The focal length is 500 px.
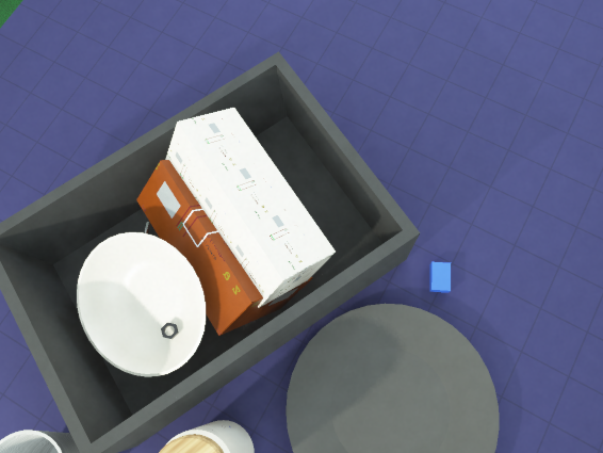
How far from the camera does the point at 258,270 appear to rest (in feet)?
1.612

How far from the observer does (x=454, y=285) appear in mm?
598

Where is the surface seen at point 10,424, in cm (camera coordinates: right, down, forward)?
(-34.0, 23.2, 59.6)

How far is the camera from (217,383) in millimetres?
537

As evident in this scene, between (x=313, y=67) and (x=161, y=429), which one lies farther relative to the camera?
(x=313, y=67)

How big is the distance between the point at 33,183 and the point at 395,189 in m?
0.480

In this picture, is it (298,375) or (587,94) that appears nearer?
(298,375)

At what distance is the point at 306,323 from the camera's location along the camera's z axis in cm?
55.7

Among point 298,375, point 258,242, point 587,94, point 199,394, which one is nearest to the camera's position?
point 258,242

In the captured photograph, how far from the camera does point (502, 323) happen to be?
581 millimetres

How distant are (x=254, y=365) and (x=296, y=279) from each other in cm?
14.5

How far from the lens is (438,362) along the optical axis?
1.862ft

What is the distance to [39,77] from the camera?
732 millimetres

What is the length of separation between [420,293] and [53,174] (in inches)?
19.88

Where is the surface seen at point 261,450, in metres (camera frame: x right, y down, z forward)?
(-0.045, 0.251, 0.564)

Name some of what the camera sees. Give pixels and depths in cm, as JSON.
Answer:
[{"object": "plate", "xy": [392, 403], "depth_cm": 56.2}, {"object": "block", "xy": [440, 277], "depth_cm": 58.8}, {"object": "box", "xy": [248, 201], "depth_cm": 49.3}, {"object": "bowl", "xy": [141, 304], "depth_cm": 56.6}]

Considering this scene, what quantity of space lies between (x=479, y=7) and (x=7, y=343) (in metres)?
0.763

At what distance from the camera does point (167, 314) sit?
557 millimetres
